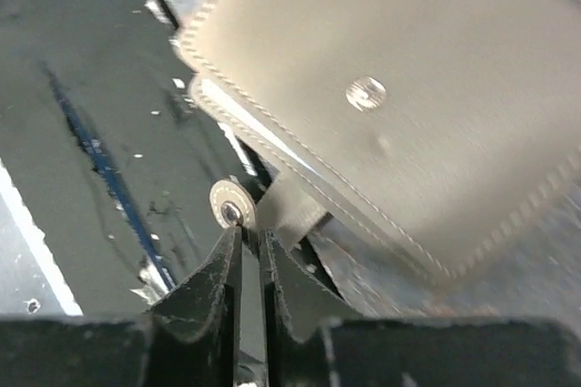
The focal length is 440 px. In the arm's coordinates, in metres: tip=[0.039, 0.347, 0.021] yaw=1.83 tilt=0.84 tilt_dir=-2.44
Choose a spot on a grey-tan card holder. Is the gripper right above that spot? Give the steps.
Grey-tan card holder: at (428, 92)
Where the gripper would land: (261, 230)
Gap right in the image ≈ 0.056 m
Gap up in the image ≈ 0.046 m
Image right, in the arm's axes = (cos(yaw), sin(yaw)) = (cos(1.83), sin(1.83)) = (-0.256, 0.967)
Image up, in the arm's axes = (-sin(yaw), cos(yaw)) = (-0.967, -0.256)
Move = gap right × image right + gap up × image up = 0.056 × (-0.256, 0.967) + 0.046 × (-0.967, -0.256) = (-0.059, 0.042) m
Target = tip + move = (0.039, 0.347) + (-0.059, 0.042) = (-0.020, 0.389) m
Distance to move = √((-0.059)² + 0.042²) = 0.072 m
Lined up (within 0.02 m)? 0.072 ≥ 0.02, so no
